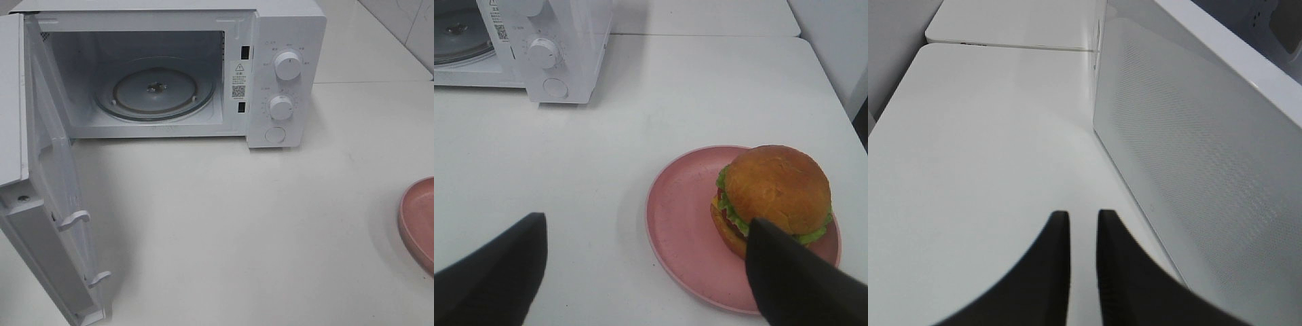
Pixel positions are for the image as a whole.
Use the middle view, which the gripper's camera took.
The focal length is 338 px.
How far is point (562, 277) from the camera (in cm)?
36.8
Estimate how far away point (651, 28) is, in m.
0.715
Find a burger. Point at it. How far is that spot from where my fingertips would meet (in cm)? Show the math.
Where the fingertips would meet: pixel (665, 264), depth ≈ 11.6 cm
Burger: pixel (776, 187), depth ≈ 29.6 cm
Ahead = object depth - fingertip depth = 29.6 - 11.6 = 18.0 cm
Right of the fingertips ≈ 10.4 cm
Down from the fingertips ≈ -0.6 cm
Straight-line distance = √(ahead² + right² + down²) = √(18.0² + 10.4² + (-0.6)²) = 20.8 cm
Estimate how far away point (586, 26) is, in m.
0.484
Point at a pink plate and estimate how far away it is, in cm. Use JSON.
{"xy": [685, 225], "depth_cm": 37.5}
